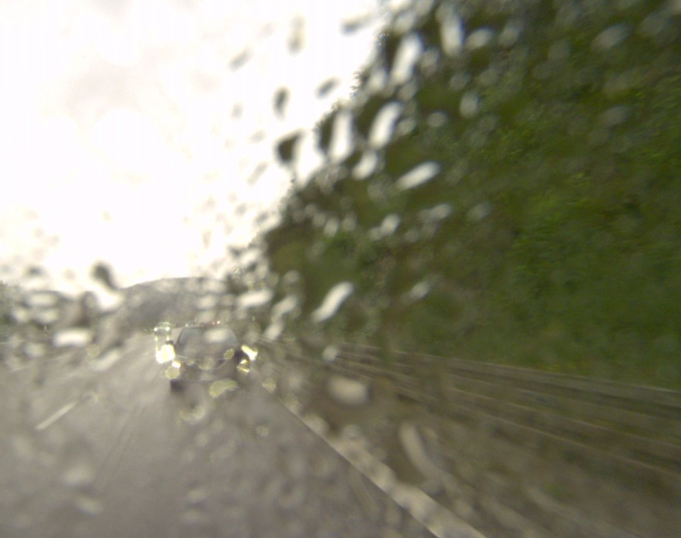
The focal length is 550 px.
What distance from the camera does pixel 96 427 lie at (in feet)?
25.3

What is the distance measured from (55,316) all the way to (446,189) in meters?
42.3

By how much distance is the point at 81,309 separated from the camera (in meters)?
63.1

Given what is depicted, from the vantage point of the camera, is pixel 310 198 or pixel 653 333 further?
pixel 310 198

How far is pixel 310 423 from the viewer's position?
8469 mm

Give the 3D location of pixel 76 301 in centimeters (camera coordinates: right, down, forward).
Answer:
(-3317, 376, 6299)

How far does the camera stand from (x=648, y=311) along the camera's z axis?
8.76 metres

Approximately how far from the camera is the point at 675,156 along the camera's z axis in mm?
11585

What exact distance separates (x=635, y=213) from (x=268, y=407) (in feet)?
24.3

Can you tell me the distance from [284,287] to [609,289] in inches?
955

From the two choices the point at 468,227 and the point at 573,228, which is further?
the point at 468,227

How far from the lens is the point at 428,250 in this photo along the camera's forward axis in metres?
16.4

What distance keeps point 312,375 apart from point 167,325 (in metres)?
51.1

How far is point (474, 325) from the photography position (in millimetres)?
14187

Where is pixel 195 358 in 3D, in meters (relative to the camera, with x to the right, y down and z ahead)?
(-3.07, 1.88, 11.09)

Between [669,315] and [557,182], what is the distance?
598 cm

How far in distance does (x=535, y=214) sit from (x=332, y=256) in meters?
13.1

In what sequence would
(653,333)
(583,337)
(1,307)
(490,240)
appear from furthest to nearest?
(1,307)
(490,240)
(583,337)
(653,333)

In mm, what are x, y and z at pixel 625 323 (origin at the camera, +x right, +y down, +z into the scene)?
(3588, 807, 8832)

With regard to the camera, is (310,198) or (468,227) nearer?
(468,227)

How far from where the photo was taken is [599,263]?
36.8ft

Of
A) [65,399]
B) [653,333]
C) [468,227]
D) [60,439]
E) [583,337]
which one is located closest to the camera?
[60,439]

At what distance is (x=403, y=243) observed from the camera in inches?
726
